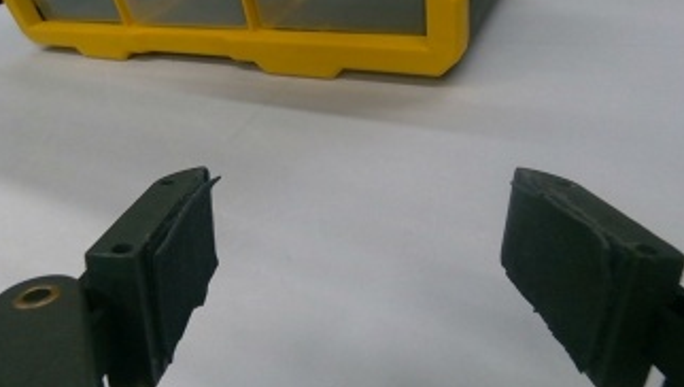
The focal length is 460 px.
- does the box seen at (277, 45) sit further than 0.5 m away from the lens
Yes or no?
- no
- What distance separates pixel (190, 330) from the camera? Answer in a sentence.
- From the lens, pixel (190, 330) is about 0.163 m away.
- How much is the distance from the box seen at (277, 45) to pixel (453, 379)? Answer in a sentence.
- Measured in 3D, the distance from the box seen at (277, 45) to pixel (453, 379) is 0.219 m.
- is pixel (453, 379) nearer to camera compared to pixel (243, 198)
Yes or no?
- yes
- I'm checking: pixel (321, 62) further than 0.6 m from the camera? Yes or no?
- no
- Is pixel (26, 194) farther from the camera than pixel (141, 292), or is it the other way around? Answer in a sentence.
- Of pixel (26, 194) and pixel (141, 292), the more remote from the camera is pixel (26, 194).
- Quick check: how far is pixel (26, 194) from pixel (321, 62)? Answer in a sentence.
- Taking depth into account, pixel (26, 194) and pixel (321, 62) are 0.181 m apart.
